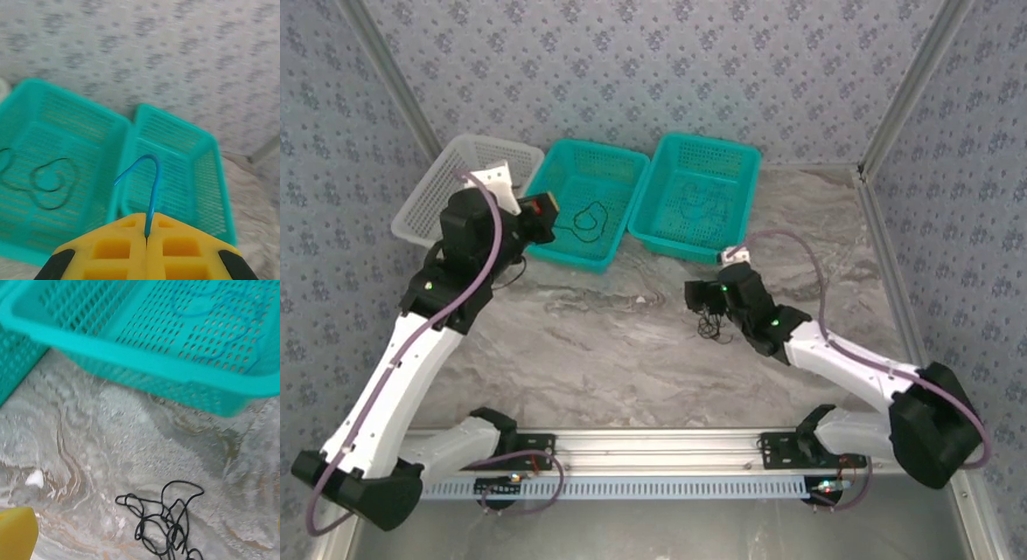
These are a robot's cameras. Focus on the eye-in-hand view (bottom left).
Estimate the true distance between the surface at (133,548) and the grey marble table at (78,441). (Unit: mm) Roughly is fine. Answer: 122mm
Is the surface at (63,378) more than 100mm from where the picture was taken? Return a boolean. Answer: true
What distance separates the grey marble table at (78,441) from the camera, in mm? Roughly is fine. Answer: 270mm
Tell me the distance from the viewpoint to the surface at (196,335). (Unit: mm) Roughly is fine. Answer: 301mm
The surface at (133,548) is how far from the camera, in mm? Roughly is fine. Answer: 207mm
I need to know: is the surface at (200,286) over 200mm from the camera? Return a boolean. Answer: true
When you look at this photo, can you tell me which of the two, the surface at (174,554) or the surface at (26,487), is positioned farther away from the camera that took it? Answer: the surface at (26,487)
